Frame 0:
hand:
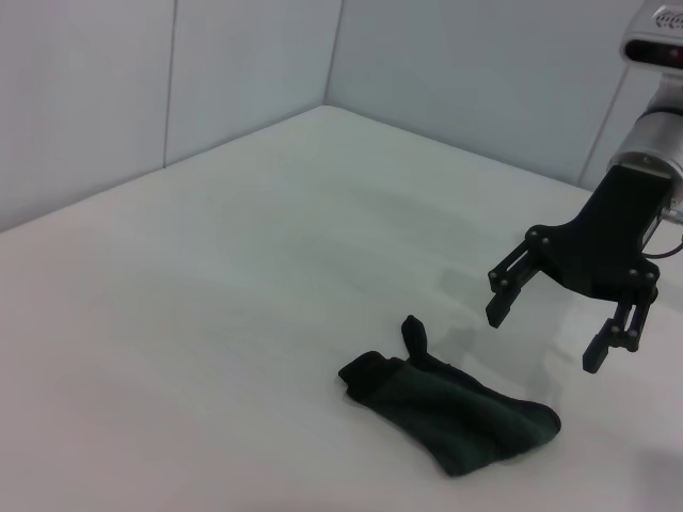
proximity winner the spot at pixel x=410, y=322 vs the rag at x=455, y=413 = rag at x=455, y=413
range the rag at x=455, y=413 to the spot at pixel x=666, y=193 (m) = 0.208
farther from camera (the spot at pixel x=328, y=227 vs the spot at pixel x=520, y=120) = spot at pixel x=520, y=120
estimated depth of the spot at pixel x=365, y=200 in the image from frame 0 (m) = 0.722
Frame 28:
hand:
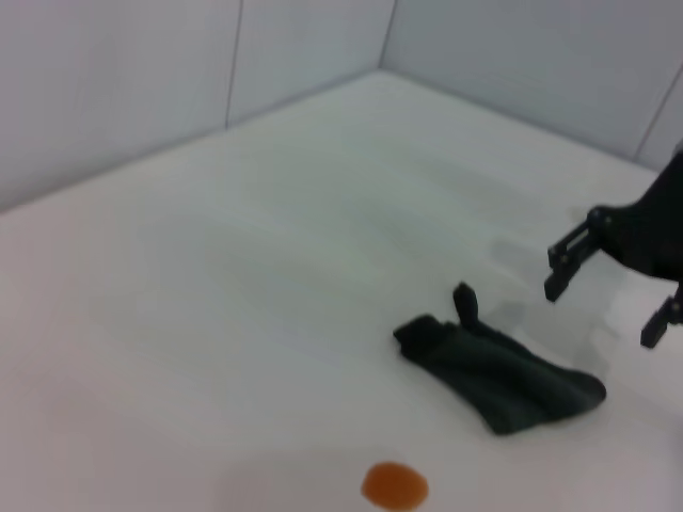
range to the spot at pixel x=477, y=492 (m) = 0.377
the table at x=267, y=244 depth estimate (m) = 0.536
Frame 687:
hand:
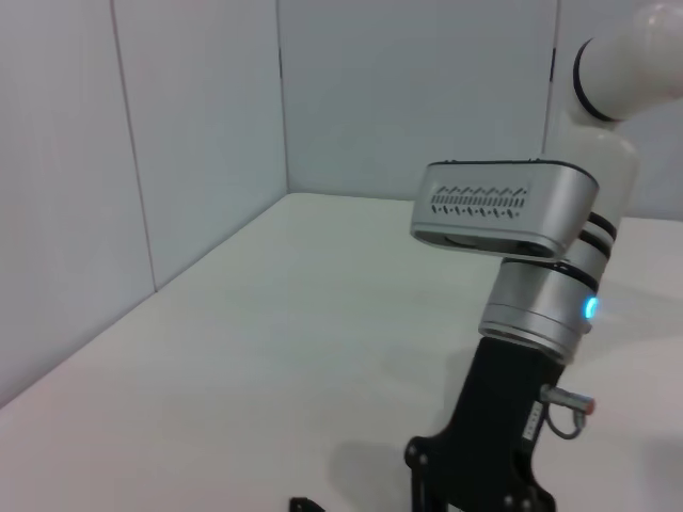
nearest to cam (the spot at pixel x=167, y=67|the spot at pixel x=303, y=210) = spot at pixel x=167, y=67
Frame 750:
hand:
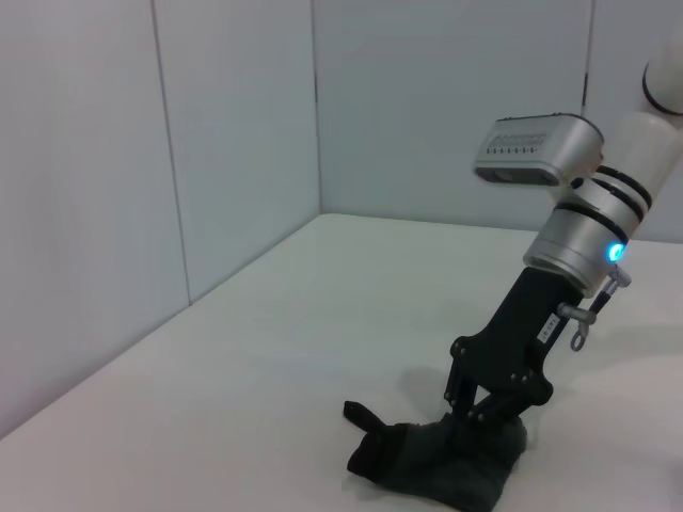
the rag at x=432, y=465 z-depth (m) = 0.456
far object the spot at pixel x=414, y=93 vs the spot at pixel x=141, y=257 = spot at pixel x=414, y=93
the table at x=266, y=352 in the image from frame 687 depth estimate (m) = 0.613
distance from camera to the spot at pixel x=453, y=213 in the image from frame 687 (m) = 0.372
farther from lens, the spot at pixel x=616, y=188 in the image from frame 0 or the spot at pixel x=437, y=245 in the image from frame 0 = spot at pixel x=437, y=245 in the image from frame 0
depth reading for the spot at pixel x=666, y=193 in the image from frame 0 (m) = 0.444
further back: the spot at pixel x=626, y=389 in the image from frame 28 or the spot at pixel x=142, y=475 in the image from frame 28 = spot at pixel x=626, y=389 in the image from frame 28
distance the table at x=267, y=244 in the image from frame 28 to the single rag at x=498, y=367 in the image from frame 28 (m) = 0.212
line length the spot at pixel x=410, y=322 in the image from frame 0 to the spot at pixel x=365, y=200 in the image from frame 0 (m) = 0.237
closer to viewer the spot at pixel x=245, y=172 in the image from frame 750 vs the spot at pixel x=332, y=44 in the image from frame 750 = spot at pixel x=245, y=172 in the image from frame 750
